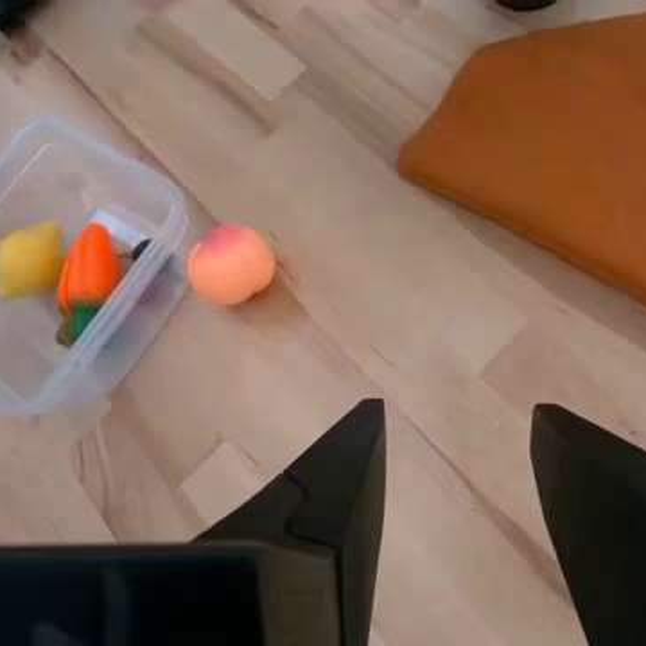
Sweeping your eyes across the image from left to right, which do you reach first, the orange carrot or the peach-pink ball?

the orange carrot

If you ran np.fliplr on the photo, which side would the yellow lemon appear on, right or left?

right

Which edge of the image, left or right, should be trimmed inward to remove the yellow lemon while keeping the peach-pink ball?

left

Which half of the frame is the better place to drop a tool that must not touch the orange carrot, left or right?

right

